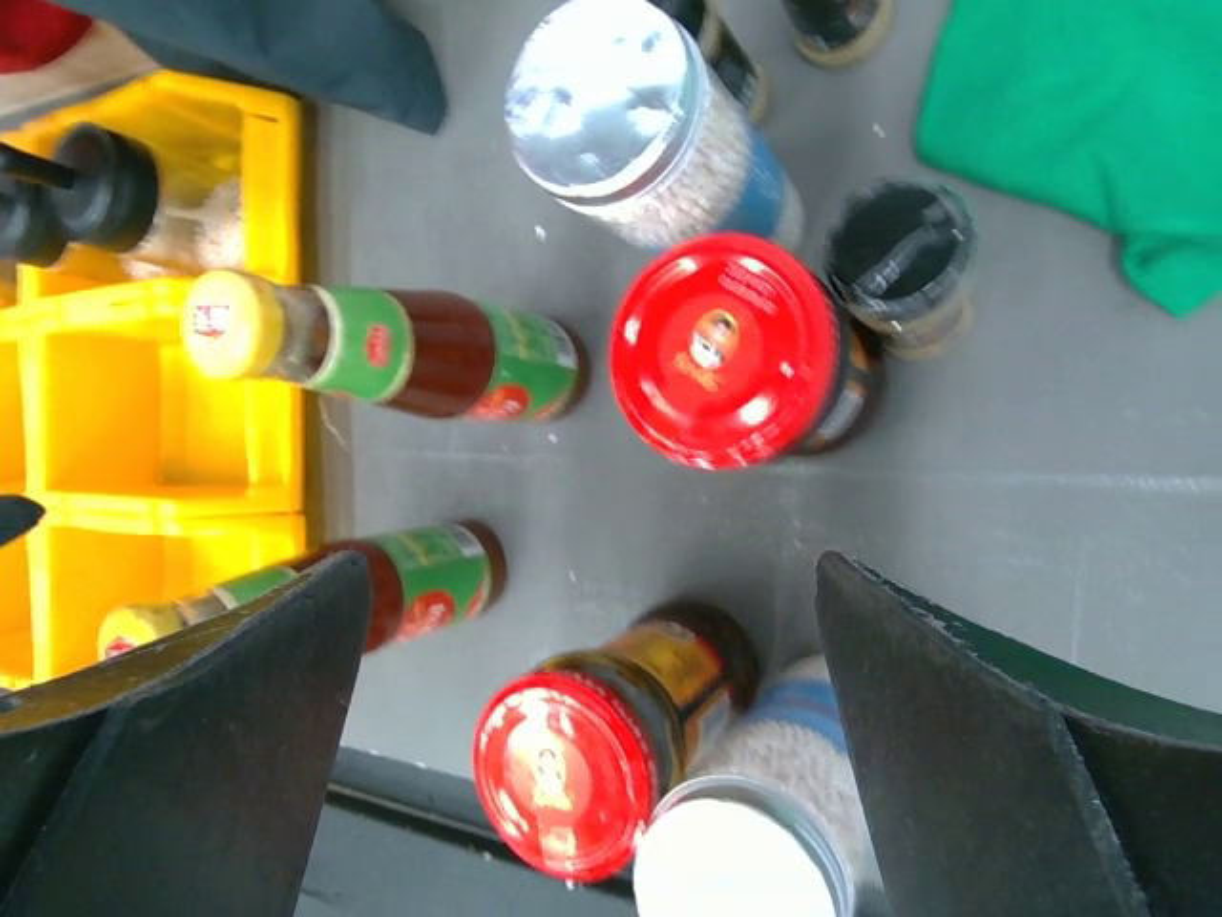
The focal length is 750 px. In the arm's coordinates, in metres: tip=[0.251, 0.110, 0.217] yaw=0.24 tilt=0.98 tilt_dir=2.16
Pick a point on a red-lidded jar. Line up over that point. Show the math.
Red-lidded jar: at (592, 736)
Going straight down, the gripper lands at: (807, 521)
Gap right in the picture ≈ -0.038 m
Gap up in the picture ≈ -0.062 m
Picture right, in the arm's axes = (cos(yaw), sin(yaw)) = (cos(0.24), sin(0.24)) = (0.971, 0.238)
Picture up, in the arm's axes = (-sin(yaw), cos(yaw)) = (-0.238, 0.971)
Move = gap right * picture right + gap up * picture up = -0.038 * (0.971, 0.238) + (-0.062) * (-0.238, 0.971) = (-0.022, -0.069) m
New position = tip + move = (0.251, 0.110) + (-0.022, -0.069) = (0.229, 0.041) m
Length of the move = sqrt((-0.022)^2 + (-0.069)^2) = 0.072 m
Lined up already (within 0.02 m)? 0.072 >= 0.02, so no
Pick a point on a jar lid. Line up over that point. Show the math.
Jar lid: at (728, 352)
Going straight down, the gripper lands at: (807, 521)
Gap right in the picture ≈ 0.007 m, ignoring height (the point only appears left of the landing spot because of the viewpoint)
Gap up in the picture ≈ 0.053 m
Picture right, in the arm's axes = (cos(yaw), sin(yaw)) = (cos(0.24), sin(0.24)) = (0.971, 0.238)
Picture up, in the arm's axes = (-sin(yaw), cos(yaw)) = (-0.238, 0.971)
Move = gap right * picture right + gap up * picture up = 0.007 * (0.971, 0.238) + 0.053 * (-0.238, 0.971) = (-0.006, 0.053) m
New position = tip + move = (0.251, 0.110) + (-0.006, 0.053) = (0.245, 0.163) m
Length of the move = sqrt((-0.006)^2 + 0.053^2) = 0.053 m
Lined up already (within 0.02 m)? 0.053 >= 0.02, so no
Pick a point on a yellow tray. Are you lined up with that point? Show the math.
Yellow tray: at (214, 125)
Going straight down, the gripper lands at: (807, 521)
Gap right in the picture ≈ -0.335 m
Gap up in the picture ≈ 0.228 m
Picture right, in the arm's axes = (cos(yaw), sin(yaw)) = (cos(0.24), sin(0.24)) = (0.971, 0.238)
Picture up, in the arm's axes = (-sin(yaw), cos(yaw)) = (-0.238, 0.971)
Move = gap right * picture right + gap up * picture up = -0.335 * (0.971, 0.238) + 0.228 * (-0.238, 0.971) = (-0.380, 0.142) m
New position = tip + move = (0.251, 0.110) + (-0.380, 0.142) = (-0.129, 0.252) m
Length of the move = sqrt((-0.380)^2 + 0.142^2) = 0.406 m
Lined up (within 0.02 m)? 0.406 >= 0.02, so no
